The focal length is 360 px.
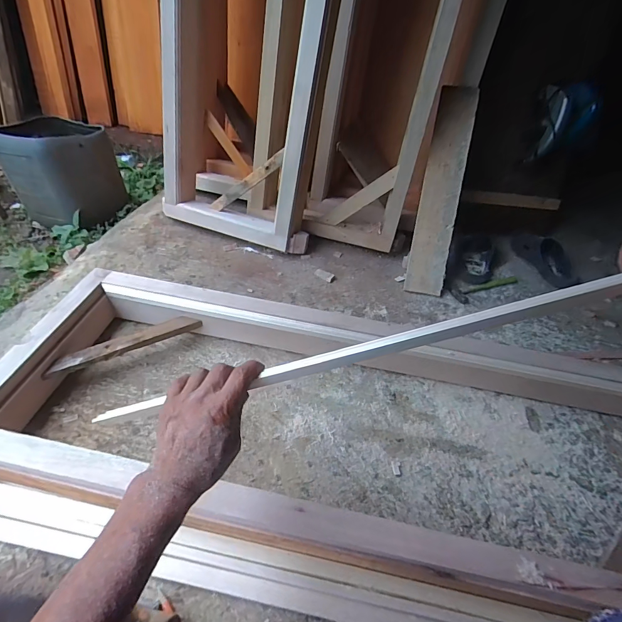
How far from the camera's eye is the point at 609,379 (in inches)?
29.42

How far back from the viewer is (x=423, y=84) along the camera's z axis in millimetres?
915

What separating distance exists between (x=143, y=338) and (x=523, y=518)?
813mm

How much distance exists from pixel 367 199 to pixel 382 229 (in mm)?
103

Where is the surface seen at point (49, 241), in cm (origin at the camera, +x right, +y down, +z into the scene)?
(-94.1, -25.1, 128.8)

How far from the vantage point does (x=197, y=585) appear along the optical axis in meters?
0.53

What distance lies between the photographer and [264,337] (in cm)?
84.4

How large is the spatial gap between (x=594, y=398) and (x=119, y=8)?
87.15 inches

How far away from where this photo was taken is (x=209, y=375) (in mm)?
388

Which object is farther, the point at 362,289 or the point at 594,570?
the point at 362,289

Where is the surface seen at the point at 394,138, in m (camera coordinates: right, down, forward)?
(0.293, -0.605, 1.255)

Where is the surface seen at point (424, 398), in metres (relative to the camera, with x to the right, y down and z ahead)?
(0.252, 0.194, 0.793)

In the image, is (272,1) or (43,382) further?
(272,1)

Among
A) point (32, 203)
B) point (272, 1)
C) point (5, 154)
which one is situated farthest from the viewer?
point (32, 203)

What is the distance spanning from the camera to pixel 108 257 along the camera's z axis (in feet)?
3.43

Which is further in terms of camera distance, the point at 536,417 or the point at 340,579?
the point at 536,417

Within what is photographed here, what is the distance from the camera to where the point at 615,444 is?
759 mm

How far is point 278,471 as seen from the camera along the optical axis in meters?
0.66

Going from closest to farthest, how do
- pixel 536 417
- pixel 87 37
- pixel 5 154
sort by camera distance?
pixel 536 417 → pixel 5 154 → pixel 87 37

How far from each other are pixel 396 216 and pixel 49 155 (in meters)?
1.09

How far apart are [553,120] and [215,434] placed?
1221mm

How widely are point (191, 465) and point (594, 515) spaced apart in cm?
74.8

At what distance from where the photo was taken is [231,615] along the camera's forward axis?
0.52m
